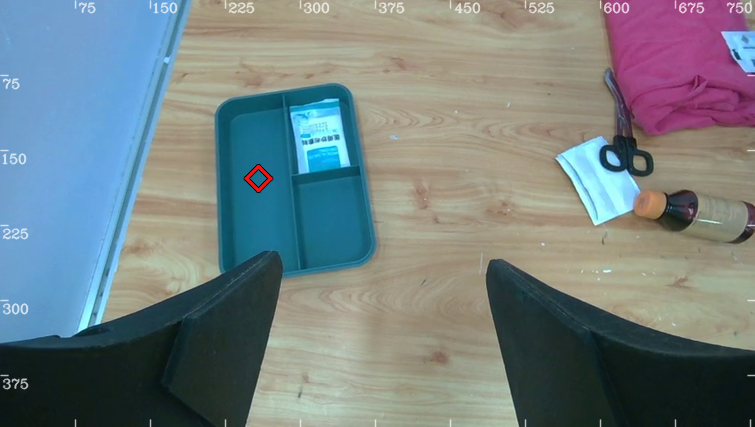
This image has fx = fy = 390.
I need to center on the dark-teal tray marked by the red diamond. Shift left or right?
Left
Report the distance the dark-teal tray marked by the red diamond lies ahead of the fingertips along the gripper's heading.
~9.0 inches
